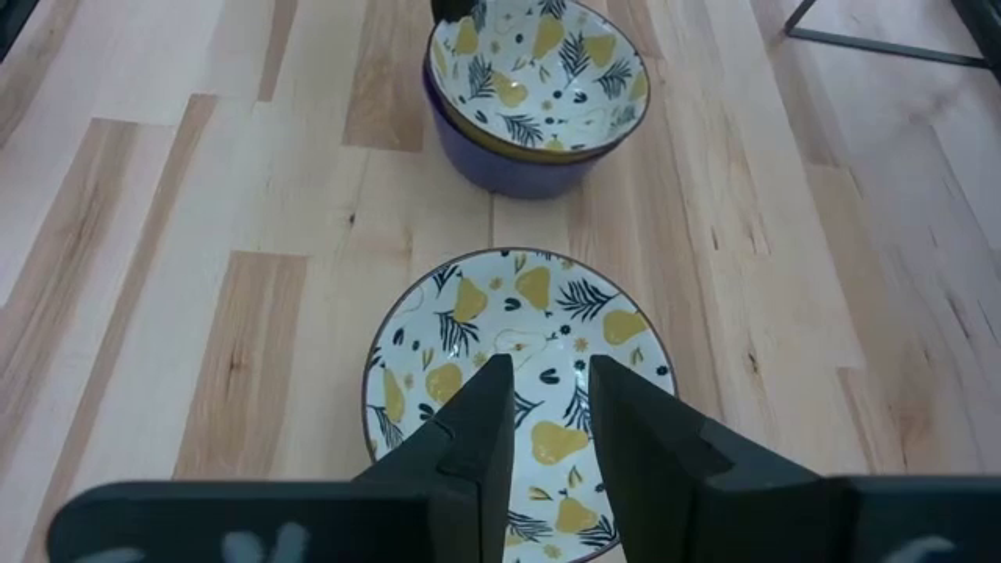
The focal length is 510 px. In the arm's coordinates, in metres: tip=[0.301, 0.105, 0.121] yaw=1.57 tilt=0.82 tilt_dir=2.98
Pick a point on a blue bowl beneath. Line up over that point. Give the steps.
Blue bowl beneath: pixel (526, 180)
Going straight down, the gripper lands at: (471, 452)
Offset right in the picture ~ 0.023 m
Offset up in the picture ~ 0.138 m
Picture right, in the arm's axes = (cos(yaw), sin(yaw)) = (cos(1.57), sin(1.57)) = (0.001, 1.000)
Picture up, in the arm's axes = (-sin(yaw), cos(yaw)) = (-1.000, 0.001)
Move = offset right * picture right + offset up * picture up = 0.023 * (0.001, 1.000) + 0.138 * (-1.000, 0.001) = (-0.138, 0.023) m
New position = tip + move = (0.301, 0.105) + (-0.138, 0.023) = (0.163, 0.128) m
Length of the move = sqrt((-0.138)**2 + 0.023**2) = 0.140 m
Lined up before moving (within 0.02 m)? 0.140 >= 0.02, so no
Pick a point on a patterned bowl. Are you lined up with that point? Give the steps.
Patterned bowl: pixel (516, 302)
Going straight down, the gripper lands at: (471, 452)
Offset right in the picture ~ 0.015 m
Offset up in the picture ~ 0.062 m
Picture right, in the arm's axes = (cos(yaw), sin(yaw)) = (cos(1.57), sin(1.57)) = (0.001, 1.000)
Picture up, in the arm's axes = (-sin(yaw), cos(yaw)) = (-1.000, 0.001)
Move = offset right * picture right + offset up * picture up = 0.015 * (0.001, 1.000) + 0.062 * (-1.000, 0.001) = (-0.062, 0.015) m
New position = tip + move = (0.301, 0.105) + (-0.062, 0.015) = (0.239, 0.120) m
Length of the move = sqrt((-0.062)**2 + 0.015**2) = 0.064 m
Lined up (within 0.02 m)? 0.064 >= 0.02, so no
